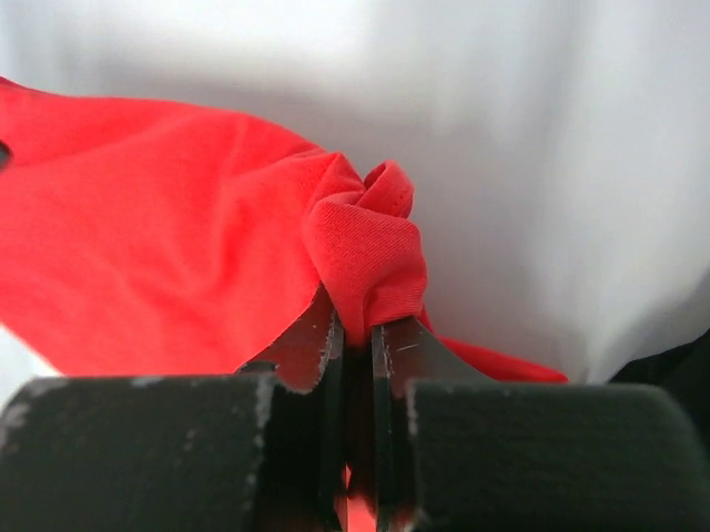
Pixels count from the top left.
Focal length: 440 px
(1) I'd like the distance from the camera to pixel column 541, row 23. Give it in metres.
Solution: about 0.170 m
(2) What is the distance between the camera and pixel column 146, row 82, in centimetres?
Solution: about 26.7 cm
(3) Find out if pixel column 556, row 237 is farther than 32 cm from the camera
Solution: no
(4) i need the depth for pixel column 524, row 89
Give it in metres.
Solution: about 0.176 m
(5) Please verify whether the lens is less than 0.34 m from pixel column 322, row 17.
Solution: yes
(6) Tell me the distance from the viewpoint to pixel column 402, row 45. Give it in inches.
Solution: about 7.7 in
